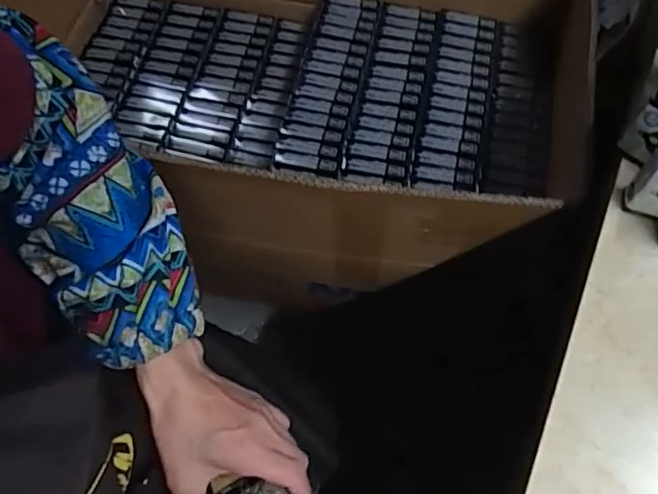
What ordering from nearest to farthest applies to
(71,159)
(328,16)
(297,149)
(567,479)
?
(567,479) → (71,159) → (297,149) → (328,16)

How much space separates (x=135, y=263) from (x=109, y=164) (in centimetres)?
6.9

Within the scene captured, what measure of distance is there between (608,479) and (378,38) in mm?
543

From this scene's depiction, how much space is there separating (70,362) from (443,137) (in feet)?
1.415

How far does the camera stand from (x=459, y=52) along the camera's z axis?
2.064 ft

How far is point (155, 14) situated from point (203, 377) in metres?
0.548

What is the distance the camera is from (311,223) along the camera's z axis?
0.488 m

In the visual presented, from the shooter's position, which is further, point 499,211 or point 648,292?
point 499,211

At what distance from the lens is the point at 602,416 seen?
0.967ft

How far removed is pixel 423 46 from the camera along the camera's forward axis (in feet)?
2.095

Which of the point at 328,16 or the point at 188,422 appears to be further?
the point at 328,16

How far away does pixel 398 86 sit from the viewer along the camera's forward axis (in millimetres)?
616

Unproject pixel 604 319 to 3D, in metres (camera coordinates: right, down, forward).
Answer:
(0.171, 0.045, 0.316)

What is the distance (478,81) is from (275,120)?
255mm

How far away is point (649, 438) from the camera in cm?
28.7

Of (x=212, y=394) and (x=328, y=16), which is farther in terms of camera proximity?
(x=328, y=16)

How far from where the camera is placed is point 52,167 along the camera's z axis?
346mm

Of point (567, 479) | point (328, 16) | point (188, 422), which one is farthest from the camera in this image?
point (328, 16)

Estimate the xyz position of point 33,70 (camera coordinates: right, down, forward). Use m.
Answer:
(-0.168, -0.102, 0.326)

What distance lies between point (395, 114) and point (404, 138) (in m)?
0.036

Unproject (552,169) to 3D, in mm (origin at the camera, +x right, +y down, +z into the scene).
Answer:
(234, -81, 534)

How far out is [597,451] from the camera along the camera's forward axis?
287mm

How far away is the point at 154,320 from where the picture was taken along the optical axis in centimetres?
38.3
